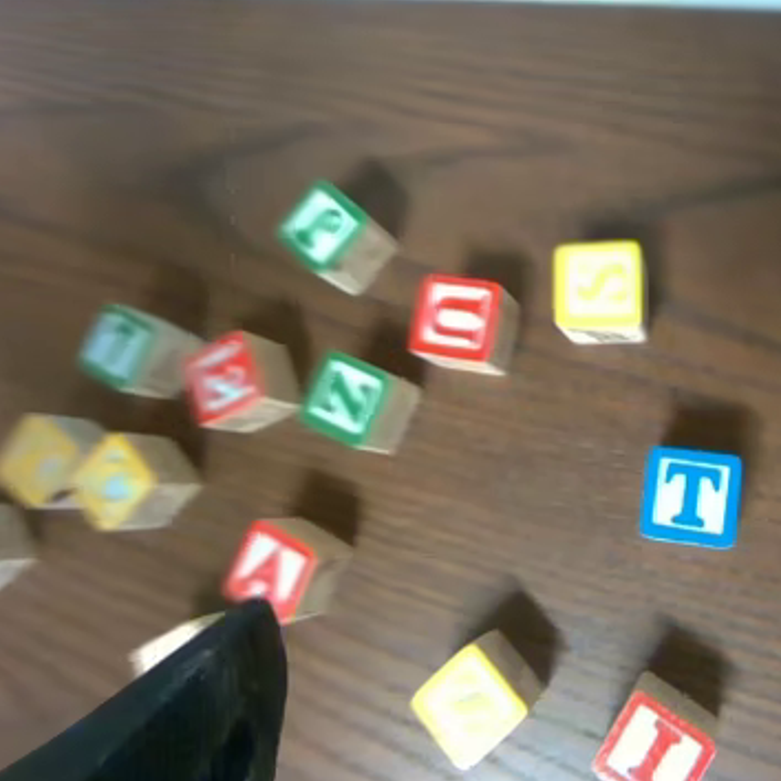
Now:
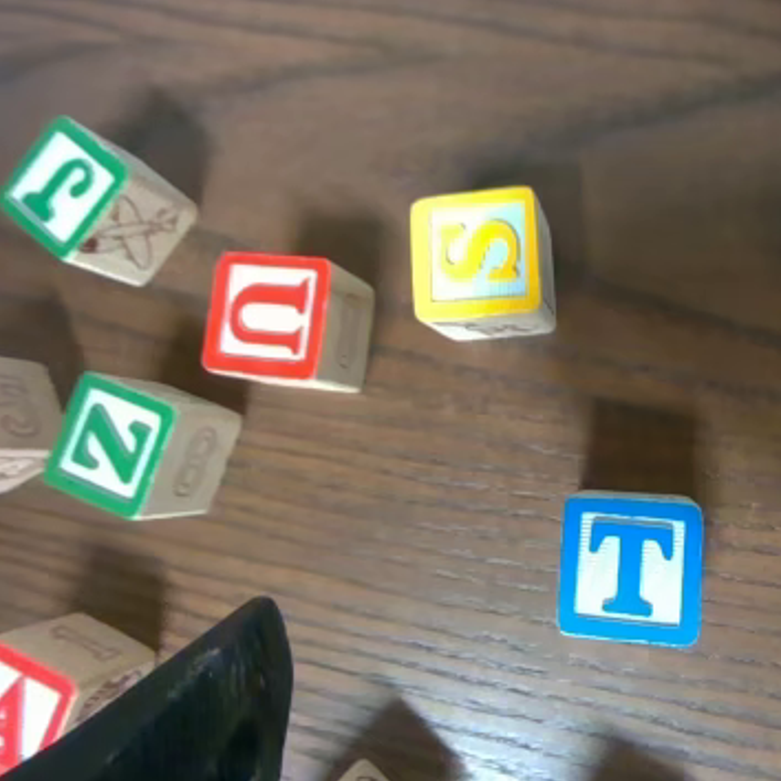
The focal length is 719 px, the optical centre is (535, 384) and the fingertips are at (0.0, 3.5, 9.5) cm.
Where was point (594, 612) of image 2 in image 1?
[665, 523]
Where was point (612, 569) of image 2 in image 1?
[679, 495]
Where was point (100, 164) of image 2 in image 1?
[347, 212]
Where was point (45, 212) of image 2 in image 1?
[308, 242]
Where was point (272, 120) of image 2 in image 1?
[454, 185]
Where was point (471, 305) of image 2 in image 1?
[593, 319]
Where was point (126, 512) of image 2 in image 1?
[354, 443]
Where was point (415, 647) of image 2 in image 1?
[535, 554]
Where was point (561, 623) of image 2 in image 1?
[641, 530]
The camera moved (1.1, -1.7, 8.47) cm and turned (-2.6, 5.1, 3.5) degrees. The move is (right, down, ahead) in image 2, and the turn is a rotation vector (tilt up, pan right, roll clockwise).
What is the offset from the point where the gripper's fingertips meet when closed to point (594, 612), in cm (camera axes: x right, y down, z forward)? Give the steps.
In image 1: (665, 523)
Lens distortion: small
With the camera's turn undone = (665, 523) rotated by (2.6, -5.1, -3.5) degrees = (606, 482)
Disparity in y = 482 - 612 = -130 px
Pixels from centre = 482 - 384 = 98 px
Depth = (focal length × move down - pixels from centre × move ahead) / disparity = (719 × (-1.7) - 98 × 8.47) / (-130) = (-1222.3 - 830.06) / (-130) = -2052.36 / (-130) = 15.8 cm
Right of the camera = (x - centre x) × depth / focal length = (594 - 535) × 15.8 / 719 = 1.3 cm
Down from the camera = (y - centre y) × depth / focal length = (612 - 384) × 15.8 / 719 = 5.0 cm
Offset = (right, down, depth) - fingertips = (1.3, 5.0, 15.8) - (0.0, 3.5, 9.5) = (1.3, 1.5, 6.3) cm
Between the fingers? no
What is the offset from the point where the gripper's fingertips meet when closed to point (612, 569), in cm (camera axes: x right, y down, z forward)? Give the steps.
In image 1: (679, 495)
Lens distortion: small
With the camera's turn undone = (679, 495) rotated by (2.6, -5.1, -3.5) degrees = (618, 454)
Disparity in y = 454 - 569 = -115 px
Pixels from centre = 454 - 384 = 70 px
Depth = (focal length × move down - pixels from centre × move ahead) / disparity = (719 × (-1.7) - 70 × 8.47) / (-115) = (-1222.3 - 592.9) / (-115) = -1815.2 / (-115) = 15.8 cm
Right of the camera = (x - centre x) × depth / focal length = (612 - 535) × 15.8 / 719 = 1.7 cm
Down from the camera = (y - centre y) × depth / focal length = (569 - 384) × 15.8 / 719 = 4.1 cm
Offset = (right, down, depth) - fingertips = (1.7, 4.1, 15.8) - (0.0, 3.5, 9.5) = (1.7, 0.6, 6.3) cm
Between the fingers? no
